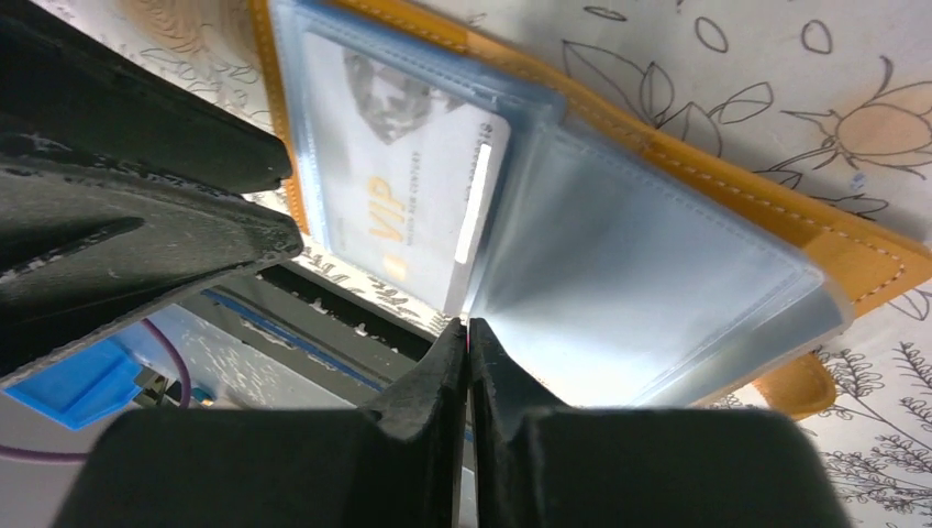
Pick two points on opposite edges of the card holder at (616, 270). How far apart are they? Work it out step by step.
Physical span ≈ 14.3 cm
Opposite edges: (279, 61), (761, 368)
Span in the image = √((761 - 279)² + (368 - 61)²) = 571 px
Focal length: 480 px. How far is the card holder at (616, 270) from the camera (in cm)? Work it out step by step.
Depth = focal length × physical span / span in the image = 480 × 14.3 / 571 = 12.0 cm
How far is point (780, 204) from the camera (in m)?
0.095
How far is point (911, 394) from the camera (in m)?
0.118
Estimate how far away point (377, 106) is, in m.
0.115
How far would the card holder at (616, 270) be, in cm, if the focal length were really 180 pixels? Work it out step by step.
Depth = focal length × physical span / span in the image = 180 × 14.3 / 571 = 4.5 cm
